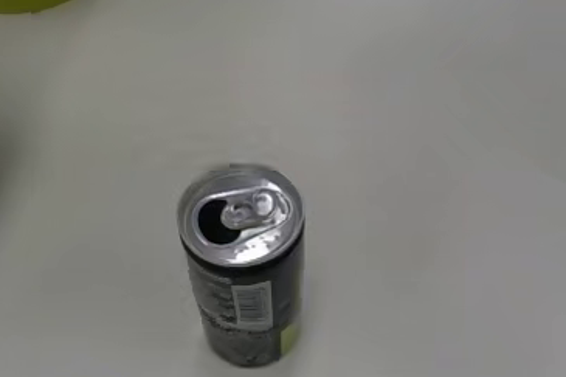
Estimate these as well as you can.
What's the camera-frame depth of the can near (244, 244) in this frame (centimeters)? 24.4 centimeters.
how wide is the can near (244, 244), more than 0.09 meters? Nope.
